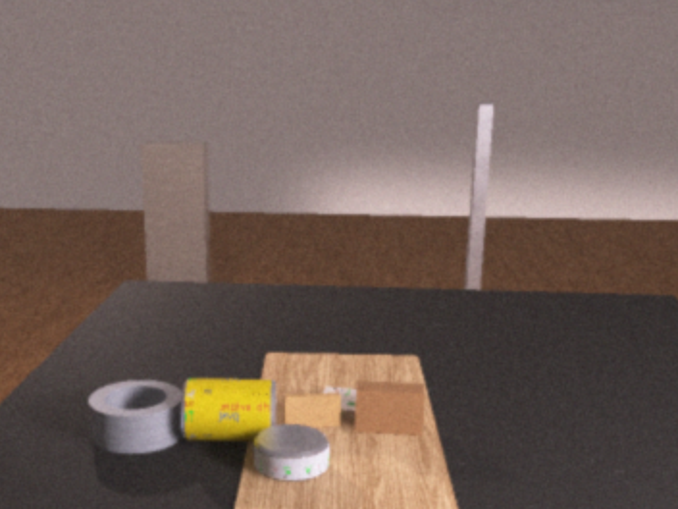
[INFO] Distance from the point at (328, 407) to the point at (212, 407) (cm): 15.6 cm
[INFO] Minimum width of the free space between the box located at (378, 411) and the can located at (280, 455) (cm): 7.9 cm
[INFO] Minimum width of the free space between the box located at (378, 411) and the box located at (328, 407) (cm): 1.9 cm
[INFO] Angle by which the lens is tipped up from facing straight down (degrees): 77 deg
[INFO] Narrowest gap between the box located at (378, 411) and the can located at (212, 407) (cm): 9.7 cm
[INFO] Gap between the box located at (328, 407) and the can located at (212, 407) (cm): 1.0 cm
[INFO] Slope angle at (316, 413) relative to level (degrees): 90 deg
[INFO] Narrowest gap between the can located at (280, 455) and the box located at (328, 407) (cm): 6.0 cm
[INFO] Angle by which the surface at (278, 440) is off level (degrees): 1 deg
